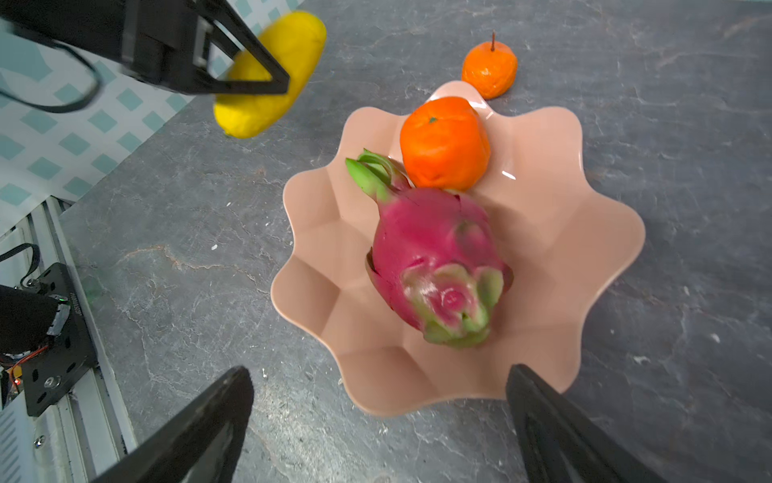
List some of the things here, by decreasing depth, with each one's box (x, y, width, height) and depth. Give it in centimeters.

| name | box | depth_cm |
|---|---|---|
| orange fruit | [462, 32, 56, 68] | 29.4 |
| orange fruit | [400, 97, 91, 94] | 20.0 |
| pink scalloped bowl | [271, 81, 374, 335] | 19.1 |
| pink dragon fruit | [346, 150, 167, 198] | 14.9 |

